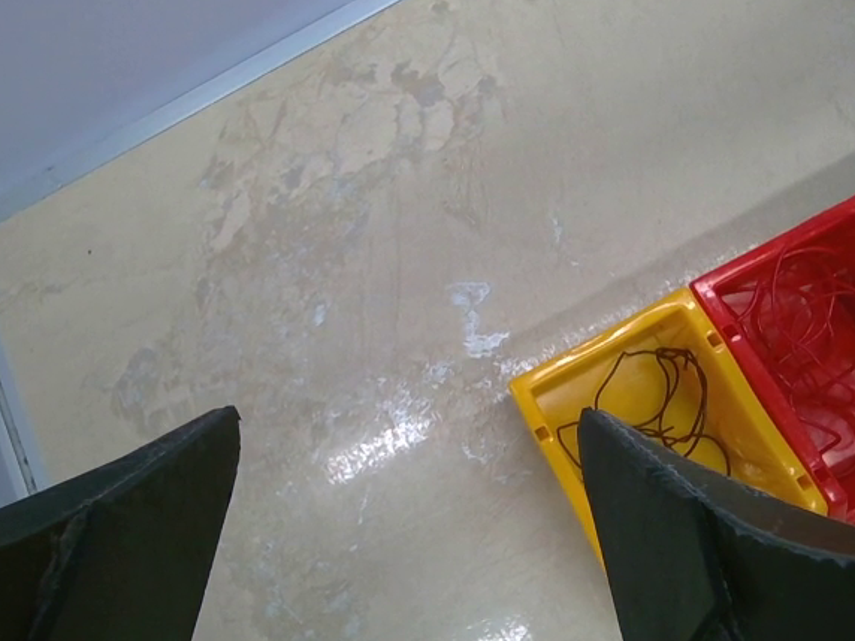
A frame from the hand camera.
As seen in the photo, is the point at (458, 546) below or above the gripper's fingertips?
below
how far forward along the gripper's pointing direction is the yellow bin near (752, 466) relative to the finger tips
8.7 cm
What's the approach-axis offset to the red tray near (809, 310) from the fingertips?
18.8 cm
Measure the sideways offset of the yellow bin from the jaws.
right 20.0 cm
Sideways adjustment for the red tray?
right 26.4 cm
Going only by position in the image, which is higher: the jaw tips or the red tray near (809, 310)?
the red tray near (809, 310)
